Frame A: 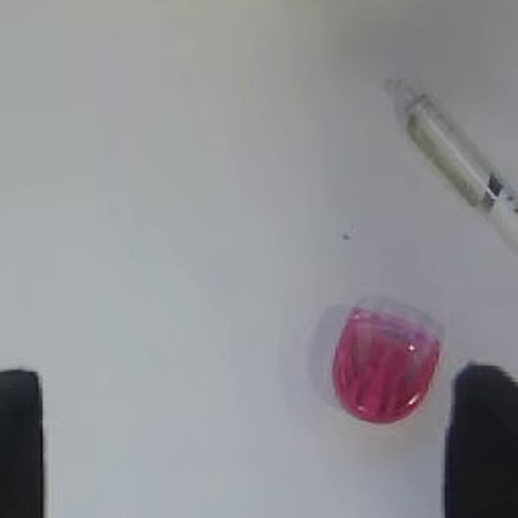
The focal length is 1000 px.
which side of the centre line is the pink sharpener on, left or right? Right.
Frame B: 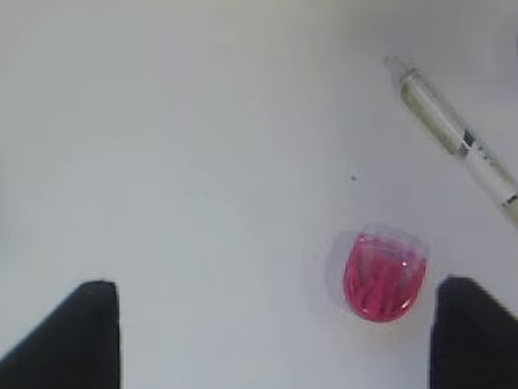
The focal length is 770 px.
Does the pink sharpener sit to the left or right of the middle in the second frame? Right.
